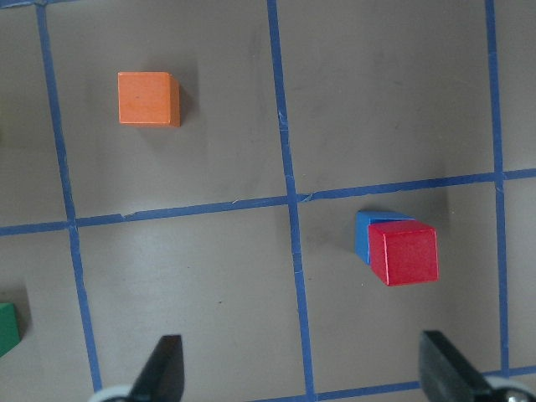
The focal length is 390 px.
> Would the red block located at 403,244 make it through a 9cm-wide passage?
Yes
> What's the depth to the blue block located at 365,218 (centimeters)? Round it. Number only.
40
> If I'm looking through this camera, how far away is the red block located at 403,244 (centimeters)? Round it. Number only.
34
